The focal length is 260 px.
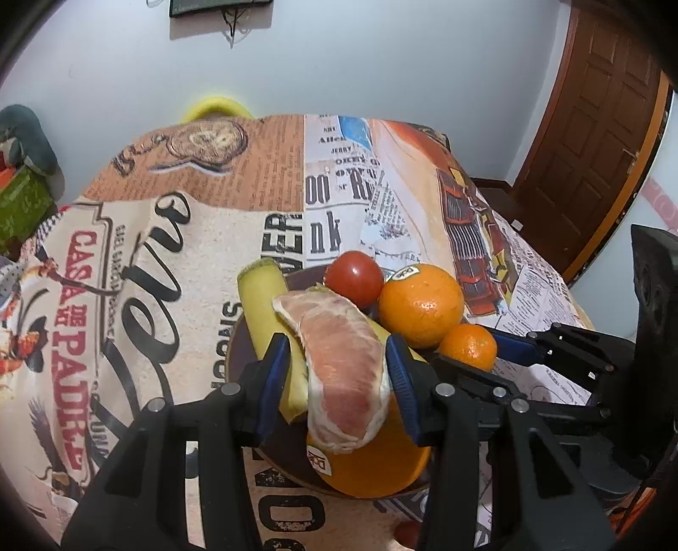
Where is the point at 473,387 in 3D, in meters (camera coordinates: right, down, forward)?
(0.067, 0.058, 0.110)

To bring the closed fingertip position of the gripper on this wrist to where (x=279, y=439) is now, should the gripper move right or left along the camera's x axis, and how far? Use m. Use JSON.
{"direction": "left", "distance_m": 0.034}

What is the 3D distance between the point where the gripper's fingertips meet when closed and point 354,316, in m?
0.02

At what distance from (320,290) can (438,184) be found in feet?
0.85

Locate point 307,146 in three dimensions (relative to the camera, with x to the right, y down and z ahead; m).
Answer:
(-0.052, -0.199, 0.373)

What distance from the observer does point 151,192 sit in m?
0.24

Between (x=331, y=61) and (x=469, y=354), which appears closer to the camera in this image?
(x=469, y=354)

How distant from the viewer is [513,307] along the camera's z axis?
0.23 meters

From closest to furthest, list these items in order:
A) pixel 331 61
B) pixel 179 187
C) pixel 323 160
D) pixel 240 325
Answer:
pixel 240 325 < pixel 179 187 < pixel 323 160 < pixel 331 61

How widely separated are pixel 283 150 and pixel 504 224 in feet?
1.19

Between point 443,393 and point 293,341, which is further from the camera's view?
point 293,341

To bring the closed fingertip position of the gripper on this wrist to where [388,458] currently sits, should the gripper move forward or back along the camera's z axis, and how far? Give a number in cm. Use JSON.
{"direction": "back", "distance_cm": 3.8}

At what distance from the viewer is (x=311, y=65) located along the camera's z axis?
847 millimetres

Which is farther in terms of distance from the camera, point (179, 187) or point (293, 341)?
point (179, 187)

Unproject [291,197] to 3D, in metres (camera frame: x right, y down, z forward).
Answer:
(-0.059, -0.092, 0.306)

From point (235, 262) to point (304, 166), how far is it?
7.33 inches

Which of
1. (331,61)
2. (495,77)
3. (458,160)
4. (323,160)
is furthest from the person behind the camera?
(458,160)

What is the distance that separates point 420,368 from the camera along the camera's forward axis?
0.293 ft

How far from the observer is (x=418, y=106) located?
1.13 meters

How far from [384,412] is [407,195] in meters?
0.29

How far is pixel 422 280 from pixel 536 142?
2.10 metres

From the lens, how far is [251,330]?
157 millimetres

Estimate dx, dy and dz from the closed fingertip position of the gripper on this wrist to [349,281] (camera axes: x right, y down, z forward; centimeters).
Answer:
(0.8, -2.9, 6.1)

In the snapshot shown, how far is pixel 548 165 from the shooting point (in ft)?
4.39

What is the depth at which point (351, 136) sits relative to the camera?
383mm

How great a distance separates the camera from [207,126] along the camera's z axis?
34.0 centimetres

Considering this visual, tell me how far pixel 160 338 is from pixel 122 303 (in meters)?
0.04
